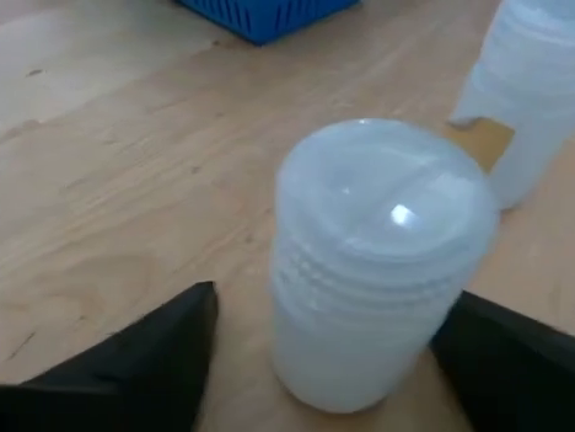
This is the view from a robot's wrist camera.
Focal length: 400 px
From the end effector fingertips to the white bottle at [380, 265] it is 2 in.
